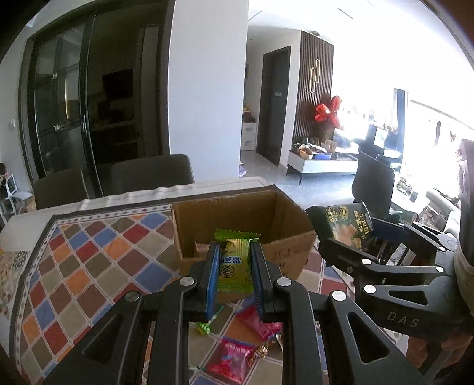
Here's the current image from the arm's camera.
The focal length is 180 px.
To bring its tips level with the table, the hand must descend 23.8 centimeters.
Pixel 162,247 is 0.0 centimeters above the table.
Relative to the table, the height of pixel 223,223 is 9.2 centimeters.
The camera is 33.7 centimeters above the table.
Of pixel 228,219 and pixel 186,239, pixel 228,219 is higher.
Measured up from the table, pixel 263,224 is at 6.4 centimeters.
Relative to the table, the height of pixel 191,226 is 9.6 centimeters.
